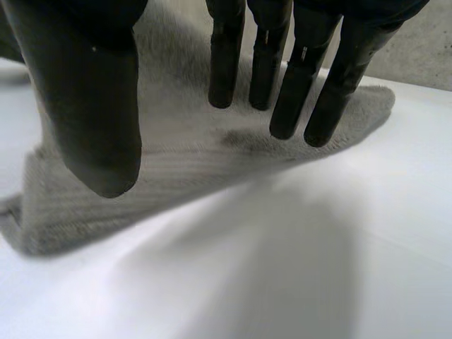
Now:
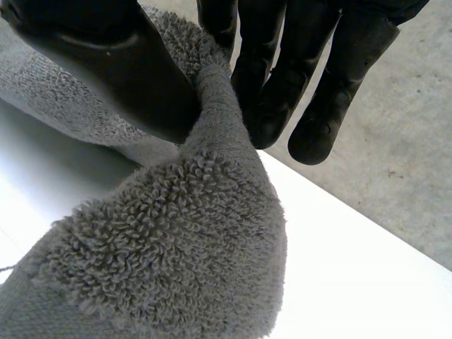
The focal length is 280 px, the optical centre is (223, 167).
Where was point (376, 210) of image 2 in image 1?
out of view
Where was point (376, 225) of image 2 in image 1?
out of view
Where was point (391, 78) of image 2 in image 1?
out of view
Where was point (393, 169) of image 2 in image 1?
out of view
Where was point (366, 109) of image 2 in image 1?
out of view
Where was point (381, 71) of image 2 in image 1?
out of view
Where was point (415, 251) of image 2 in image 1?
out of view
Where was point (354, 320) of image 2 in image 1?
out of view
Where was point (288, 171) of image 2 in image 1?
[446, 93]
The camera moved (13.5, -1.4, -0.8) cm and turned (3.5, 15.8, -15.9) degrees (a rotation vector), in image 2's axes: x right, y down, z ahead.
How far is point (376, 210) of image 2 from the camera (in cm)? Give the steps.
Match in image 1: out of view, so can't triangulate
Depth ≈ 59.2 cm
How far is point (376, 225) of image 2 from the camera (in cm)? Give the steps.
Match in image 1: out of view, so can't triangulate
Depth ≈ 58.7 cm
